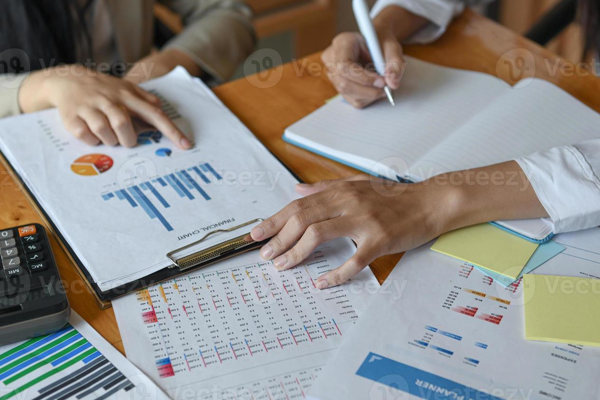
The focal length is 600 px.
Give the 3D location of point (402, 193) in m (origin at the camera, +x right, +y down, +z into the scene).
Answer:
(0.12, -0.01, 0.72)

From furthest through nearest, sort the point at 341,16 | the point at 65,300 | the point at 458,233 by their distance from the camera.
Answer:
the point at 341,16, the point at 458,233, the point at 65,300

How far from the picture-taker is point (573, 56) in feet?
8.57

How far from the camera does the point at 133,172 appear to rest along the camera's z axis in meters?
0.79

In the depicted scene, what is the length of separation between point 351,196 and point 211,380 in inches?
10.7

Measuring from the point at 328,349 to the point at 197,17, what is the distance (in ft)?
3.66

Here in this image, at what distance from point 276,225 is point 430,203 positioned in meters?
0.18

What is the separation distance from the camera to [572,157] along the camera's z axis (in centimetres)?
73

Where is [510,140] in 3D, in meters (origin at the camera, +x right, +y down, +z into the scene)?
(0.29, -0.08, 0.84)

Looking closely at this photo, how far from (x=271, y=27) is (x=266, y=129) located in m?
1.76

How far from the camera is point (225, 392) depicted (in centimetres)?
53

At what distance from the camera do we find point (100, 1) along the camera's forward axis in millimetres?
1284

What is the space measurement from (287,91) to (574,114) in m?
0.44

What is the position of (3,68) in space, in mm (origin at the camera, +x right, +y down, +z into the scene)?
(-597, -264, 1204)

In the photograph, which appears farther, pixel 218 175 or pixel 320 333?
pixel 218 175

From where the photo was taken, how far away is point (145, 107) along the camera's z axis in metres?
0.87

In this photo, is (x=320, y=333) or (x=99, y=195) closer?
(x=320, y=333)

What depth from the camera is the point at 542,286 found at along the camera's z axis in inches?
24.8

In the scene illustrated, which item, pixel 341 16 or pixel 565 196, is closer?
pixel 565 196

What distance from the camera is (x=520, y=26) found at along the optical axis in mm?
2817

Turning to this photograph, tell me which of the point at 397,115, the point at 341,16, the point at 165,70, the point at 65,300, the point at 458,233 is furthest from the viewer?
the point at 341,16

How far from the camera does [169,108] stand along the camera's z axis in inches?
36.5

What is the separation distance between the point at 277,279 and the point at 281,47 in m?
2.23
